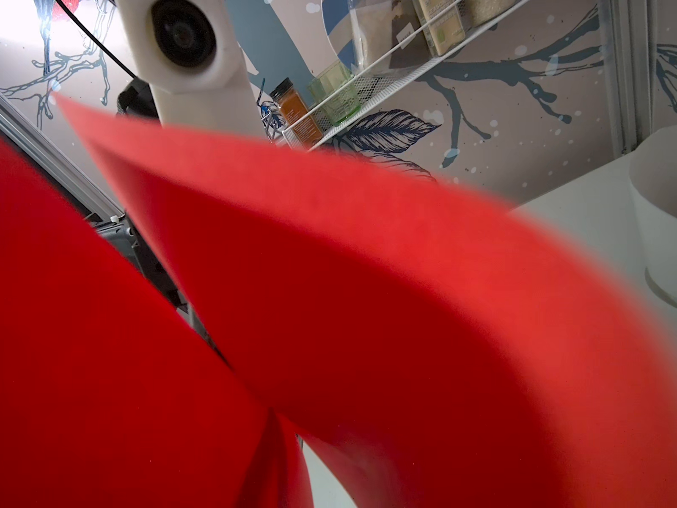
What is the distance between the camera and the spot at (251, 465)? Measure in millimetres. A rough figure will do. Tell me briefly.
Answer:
About 65 mm.
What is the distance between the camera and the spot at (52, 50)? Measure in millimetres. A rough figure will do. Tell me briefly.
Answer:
About 499 mm.
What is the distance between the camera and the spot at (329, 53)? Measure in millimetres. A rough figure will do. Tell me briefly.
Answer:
About 529 mm.
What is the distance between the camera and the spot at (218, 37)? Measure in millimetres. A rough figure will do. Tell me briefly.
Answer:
About 83 mm.
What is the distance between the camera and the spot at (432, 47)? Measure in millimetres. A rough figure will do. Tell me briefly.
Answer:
About 440 mm.
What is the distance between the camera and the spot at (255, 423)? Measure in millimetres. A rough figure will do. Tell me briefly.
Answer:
About 57 mm.
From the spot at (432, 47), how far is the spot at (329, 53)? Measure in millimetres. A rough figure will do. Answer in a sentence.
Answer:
I'd say 191 mm.
